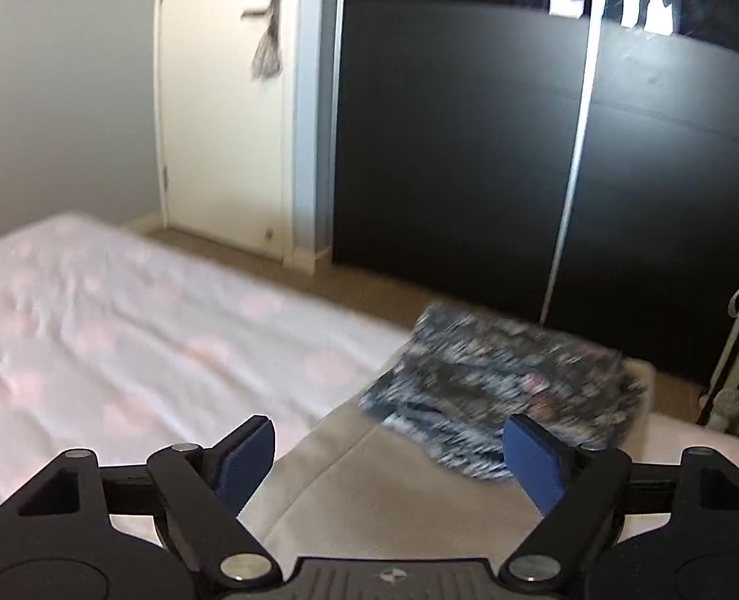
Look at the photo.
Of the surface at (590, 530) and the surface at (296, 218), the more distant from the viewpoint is the surface at (296, 218).
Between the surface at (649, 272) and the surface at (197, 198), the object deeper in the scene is the surface at (197, 198).
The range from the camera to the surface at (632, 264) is 125 centimetres.
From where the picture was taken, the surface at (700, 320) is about 119 centimetres away.
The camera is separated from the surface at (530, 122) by 124 centimetres.
